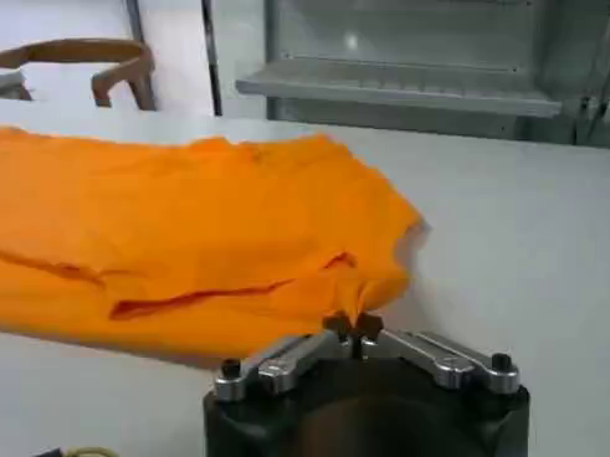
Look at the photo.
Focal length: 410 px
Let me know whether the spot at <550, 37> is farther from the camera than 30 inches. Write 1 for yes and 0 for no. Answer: 1
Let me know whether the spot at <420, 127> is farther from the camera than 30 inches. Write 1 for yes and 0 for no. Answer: 1
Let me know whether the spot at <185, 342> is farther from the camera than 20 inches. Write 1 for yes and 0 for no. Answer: 0
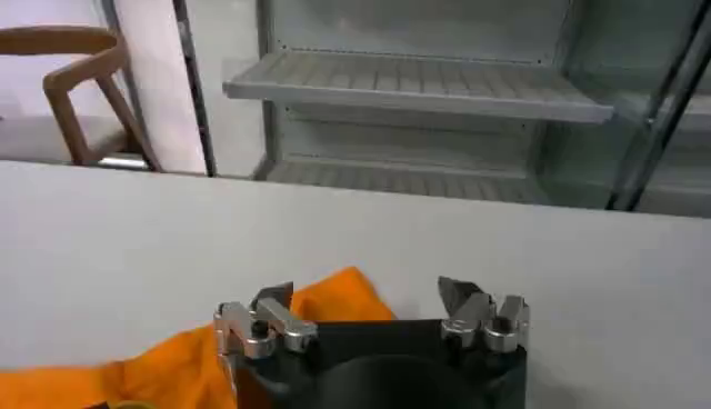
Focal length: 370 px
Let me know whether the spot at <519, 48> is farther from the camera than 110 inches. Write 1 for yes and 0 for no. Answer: 0
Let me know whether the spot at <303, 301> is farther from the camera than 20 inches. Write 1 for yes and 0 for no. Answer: 0
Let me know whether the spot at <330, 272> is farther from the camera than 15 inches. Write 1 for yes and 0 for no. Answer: 0
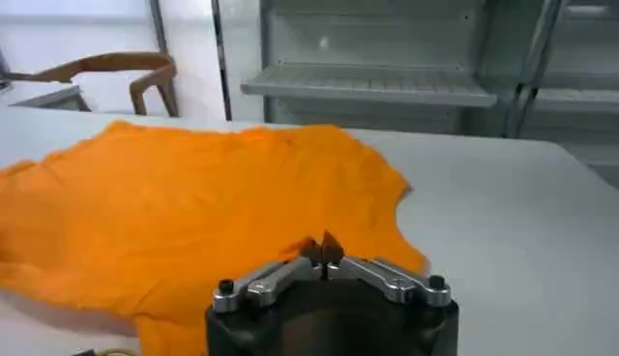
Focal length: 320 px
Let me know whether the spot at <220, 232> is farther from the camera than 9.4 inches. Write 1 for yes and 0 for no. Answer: 1
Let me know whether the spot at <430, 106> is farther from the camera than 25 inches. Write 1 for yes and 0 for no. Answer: 1
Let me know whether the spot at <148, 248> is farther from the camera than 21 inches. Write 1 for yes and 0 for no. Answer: 0
